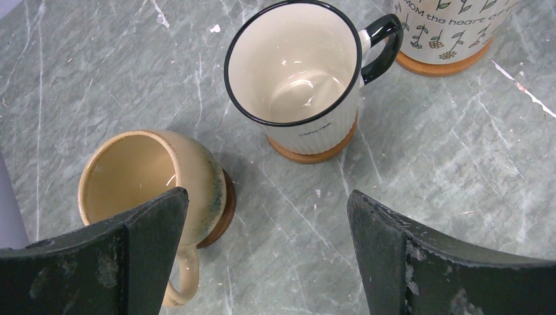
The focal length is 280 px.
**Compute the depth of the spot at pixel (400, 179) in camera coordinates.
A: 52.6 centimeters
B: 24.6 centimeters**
B: 24.6 centimeters

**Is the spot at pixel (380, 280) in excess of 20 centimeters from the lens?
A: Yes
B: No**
B: No

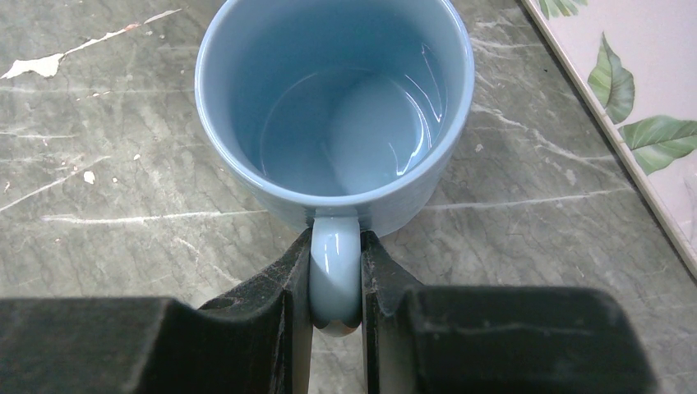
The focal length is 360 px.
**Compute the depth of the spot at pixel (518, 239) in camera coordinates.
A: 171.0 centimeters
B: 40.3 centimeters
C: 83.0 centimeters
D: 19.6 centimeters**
D: 19.6 centimeters

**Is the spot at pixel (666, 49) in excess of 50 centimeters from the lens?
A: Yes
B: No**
B: No

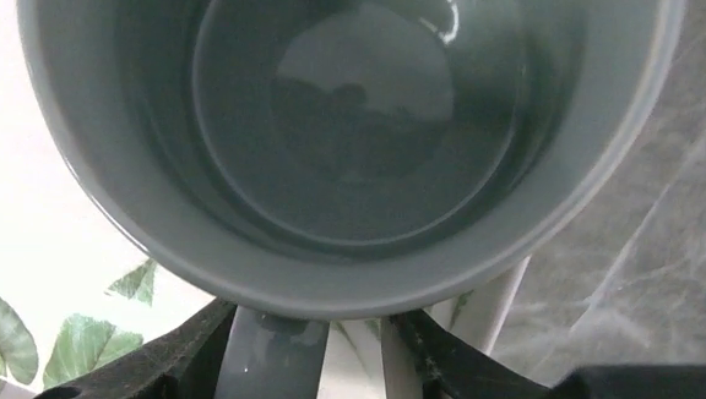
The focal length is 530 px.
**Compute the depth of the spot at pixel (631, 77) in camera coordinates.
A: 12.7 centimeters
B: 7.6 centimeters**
B: 7.6 centimeters

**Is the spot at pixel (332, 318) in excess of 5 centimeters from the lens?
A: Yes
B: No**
A: Yes

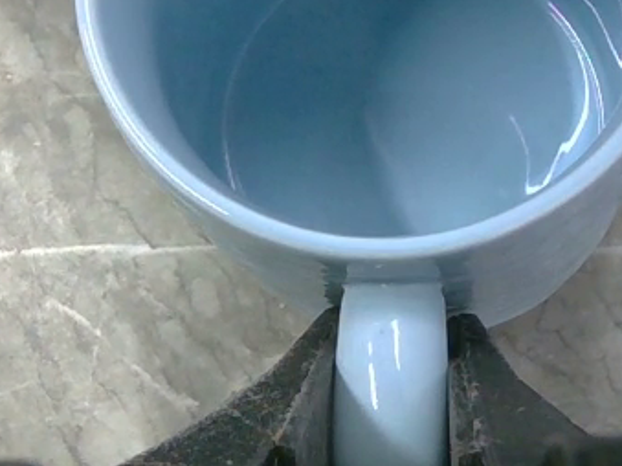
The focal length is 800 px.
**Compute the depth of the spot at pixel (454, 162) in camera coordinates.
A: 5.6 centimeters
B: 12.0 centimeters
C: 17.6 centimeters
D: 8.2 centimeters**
C: 17.6 centimeters

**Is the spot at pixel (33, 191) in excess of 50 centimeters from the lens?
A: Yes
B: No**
B: No

